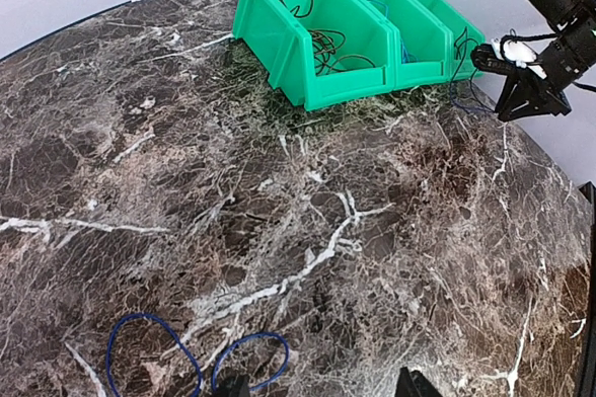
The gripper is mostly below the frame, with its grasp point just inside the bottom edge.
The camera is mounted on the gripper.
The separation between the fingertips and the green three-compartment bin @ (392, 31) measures 34.6 cm.
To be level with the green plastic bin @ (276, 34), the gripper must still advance 28.7 cm.
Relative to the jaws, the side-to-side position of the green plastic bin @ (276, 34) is 4.3 cm to the left.
